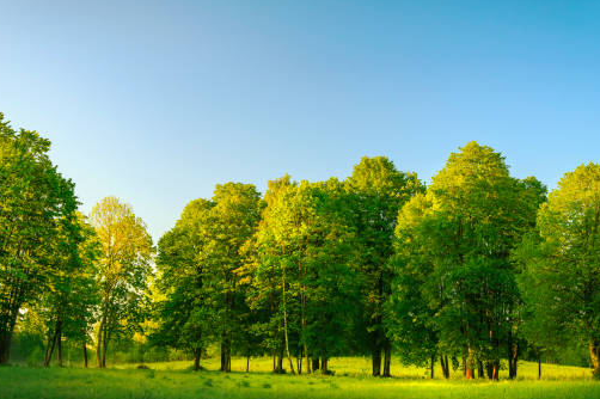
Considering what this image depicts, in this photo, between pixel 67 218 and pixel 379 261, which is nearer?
pixel 67 218

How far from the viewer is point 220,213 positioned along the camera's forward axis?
1889 inches

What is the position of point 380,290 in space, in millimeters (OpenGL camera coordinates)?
(7488, -8484, -43533)

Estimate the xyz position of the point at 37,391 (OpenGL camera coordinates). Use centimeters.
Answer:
(-873, -638, -1547)

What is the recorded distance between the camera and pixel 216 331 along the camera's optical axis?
44.6 meters

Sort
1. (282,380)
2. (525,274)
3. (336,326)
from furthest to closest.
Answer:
(336,326) → (525,274) → (282,380)

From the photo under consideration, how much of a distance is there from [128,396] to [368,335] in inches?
1255

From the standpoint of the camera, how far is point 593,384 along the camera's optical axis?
2333 centimetres

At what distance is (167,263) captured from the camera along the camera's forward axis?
49.0 m

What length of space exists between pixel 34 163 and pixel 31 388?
23.6 metres

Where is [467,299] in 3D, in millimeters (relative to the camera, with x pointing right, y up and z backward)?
(12607, -7483, -35346)

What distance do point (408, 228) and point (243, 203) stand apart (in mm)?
18454

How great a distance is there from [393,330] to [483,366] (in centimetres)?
731

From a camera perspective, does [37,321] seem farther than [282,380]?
Yes

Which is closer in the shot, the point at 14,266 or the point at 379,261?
the point at 14,266

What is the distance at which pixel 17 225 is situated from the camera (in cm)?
3326

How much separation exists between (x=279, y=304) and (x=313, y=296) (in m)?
5.15

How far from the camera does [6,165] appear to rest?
33.2 metres

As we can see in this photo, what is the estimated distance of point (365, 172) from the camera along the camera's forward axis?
4733 centimetres

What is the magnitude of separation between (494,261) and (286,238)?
643 inches

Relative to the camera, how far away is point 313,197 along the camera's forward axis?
132 ft

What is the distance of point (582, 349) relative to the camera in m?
36.1

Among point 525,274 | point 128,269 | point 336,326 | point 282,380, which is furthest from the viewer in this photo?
point 128,269
